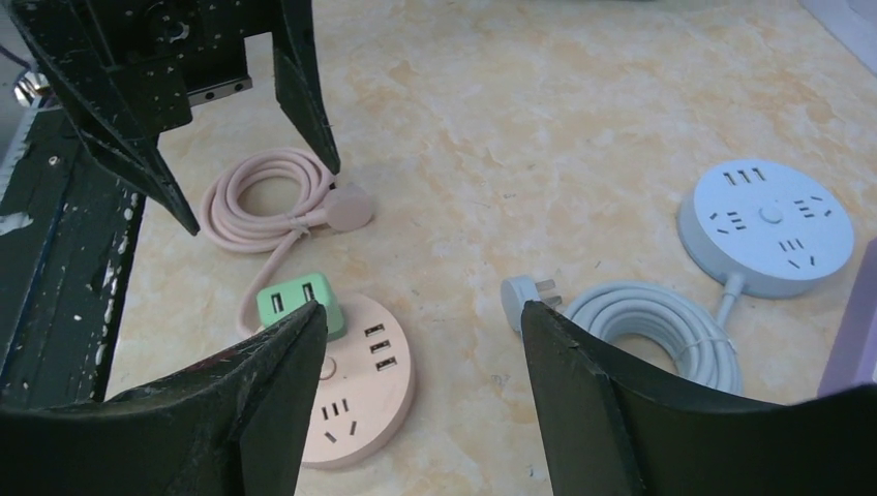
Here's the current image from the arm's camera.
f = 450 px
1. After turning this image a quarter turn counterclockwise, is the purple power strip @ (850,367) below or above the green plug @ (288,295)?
above
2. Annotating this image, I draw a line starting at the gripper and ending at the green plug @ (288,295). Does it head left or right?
left
